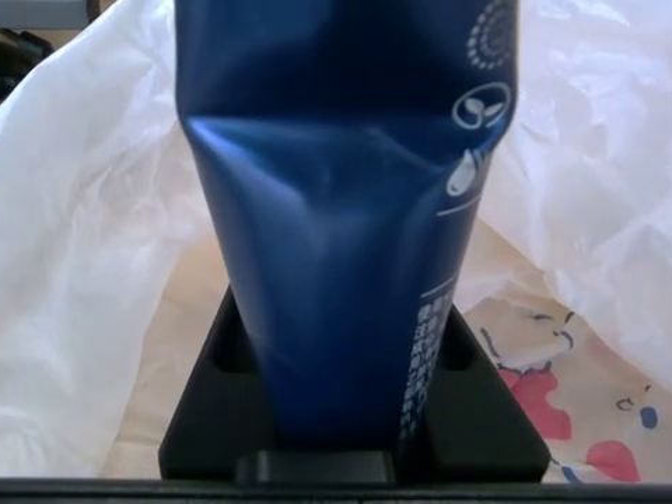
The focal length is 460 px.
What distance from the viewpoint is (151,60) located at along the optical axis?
13.9 cm

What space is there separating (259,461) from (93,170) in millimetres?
105

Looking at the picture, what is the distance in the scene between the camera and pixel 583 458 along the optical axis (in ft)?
0.576

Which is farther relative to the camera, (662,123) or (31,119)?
(662,123)

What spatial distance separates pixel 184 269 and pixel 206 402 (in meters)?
0.131

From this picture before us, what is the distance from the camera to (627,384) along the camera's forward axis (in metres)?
0.193

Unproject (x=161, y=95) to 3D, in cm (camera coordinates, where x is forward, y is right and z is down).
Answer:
(14.5, -5.6, -5.1)

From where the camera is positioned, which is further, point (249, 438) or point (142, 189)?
point (142, 189)

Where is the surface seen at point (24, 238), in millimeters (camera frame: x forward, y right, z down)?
(110, -78, -3)

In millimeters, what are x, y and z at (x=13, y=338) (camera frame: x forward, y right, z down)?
(108, -80, 21)

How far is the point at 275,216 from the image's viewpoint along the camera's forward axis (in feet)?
0.165

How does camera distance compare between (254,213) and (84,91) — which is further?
(84,91)

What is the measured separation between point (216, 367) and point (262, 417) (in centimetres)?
1.4

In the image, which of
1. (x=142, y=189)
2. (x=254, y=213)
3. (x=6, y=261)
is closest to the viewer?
(x=254, y=213)

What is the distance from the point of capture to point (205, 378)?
78 mm

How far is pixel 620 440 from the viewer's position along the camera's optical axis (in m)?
0.181

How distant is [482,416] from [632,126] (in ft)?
0.427

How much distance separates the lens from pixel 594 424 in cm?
18.6

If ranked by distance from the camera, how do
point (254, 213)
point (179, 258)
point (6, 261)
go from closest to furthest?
point (254, 213), point (6, 261), point (179, 258)

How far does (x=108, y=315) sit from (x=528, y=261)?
0.171 m

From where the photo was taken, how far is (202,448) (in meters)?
0.067

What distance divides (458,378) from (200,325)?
13.8cm

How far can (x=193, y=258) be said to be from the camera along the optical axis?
0.201 metres
